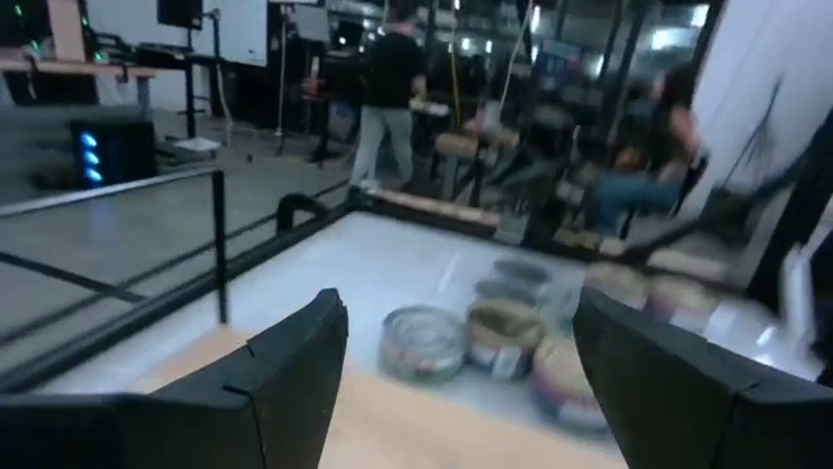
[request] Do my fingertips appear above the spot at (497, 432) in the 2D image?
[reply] yes
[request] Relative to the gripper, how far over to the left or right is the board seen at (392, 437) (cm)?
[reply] left 2.9 centimeters
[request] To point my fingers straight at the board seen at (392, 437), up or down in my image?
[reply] down
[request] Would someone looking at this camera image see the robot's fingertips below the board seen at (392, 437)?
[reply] no
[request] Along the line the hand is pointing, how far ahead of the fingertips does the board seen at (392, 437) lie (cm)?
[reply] 11.8 centimeters
